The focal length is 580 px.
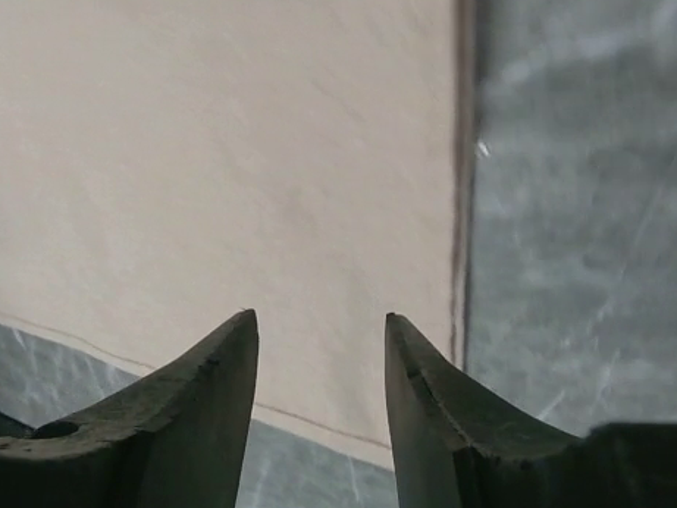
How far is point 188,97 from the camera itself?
0.244 m

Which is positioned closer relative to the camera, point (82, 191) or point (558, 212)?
point (558, 212)

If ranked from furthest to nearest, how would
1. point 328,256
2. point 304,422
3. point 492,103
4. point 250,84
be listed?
1. point 304,422
2. point 328,256
3. point 250,84
4. point 492,103

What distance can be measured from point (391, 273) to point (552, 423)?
88 millimetres

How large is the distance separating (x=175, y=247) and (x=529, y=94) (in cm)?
18.9

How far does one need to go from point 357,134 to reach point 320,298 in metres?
0.082

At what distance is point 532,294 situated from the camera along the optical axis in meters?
0.208

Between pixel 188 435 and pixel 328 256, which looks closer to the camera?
pixel 188 435

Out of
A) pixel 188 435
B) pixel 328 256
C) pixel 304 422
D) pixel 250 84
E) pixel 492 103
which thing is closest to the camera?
pixel 188 435

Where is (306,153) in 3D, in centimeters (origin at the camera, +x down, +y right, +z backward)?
(-3.9, -1.3, -22.7)

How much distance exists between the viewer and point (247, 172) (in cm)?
24.7

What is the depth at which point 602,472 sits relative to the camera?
0.033m

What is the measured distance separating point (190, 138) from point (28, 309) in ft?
0.770

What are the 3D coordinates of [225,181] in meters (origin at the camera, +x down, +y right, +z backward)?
(-0.032, -0.050, -0.256)

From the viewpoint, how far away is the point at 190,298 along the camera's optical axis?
30.8cm

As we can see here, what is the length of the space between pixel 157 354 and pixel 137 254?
7.1cm

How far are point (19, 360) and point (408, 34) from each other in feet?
1.376

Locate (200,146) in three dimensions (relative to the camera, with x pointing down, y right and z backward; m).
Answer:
(-0.047, -0.061, -0.253)

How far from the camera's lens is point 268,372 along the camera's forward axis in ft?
0.999

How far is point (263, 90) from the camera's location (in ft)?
0.733

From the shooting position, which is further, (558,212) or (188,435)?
(558,212)

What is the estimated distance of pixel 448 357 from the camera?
0.785ft

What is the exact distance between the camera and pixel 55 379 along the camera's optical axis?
0.443 metres
